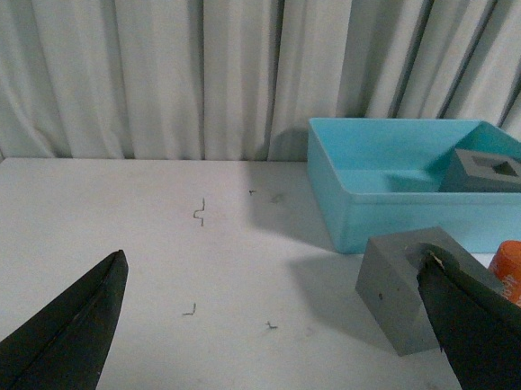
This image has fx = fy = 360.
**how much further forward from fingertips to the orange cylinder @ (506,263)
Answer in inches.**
That'd be 7.7 inches.

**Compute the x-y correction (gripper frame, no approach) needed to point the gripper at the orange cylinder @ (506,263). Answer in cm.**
Move 27.1 centimetres to the right and 18.7 centimetres down.

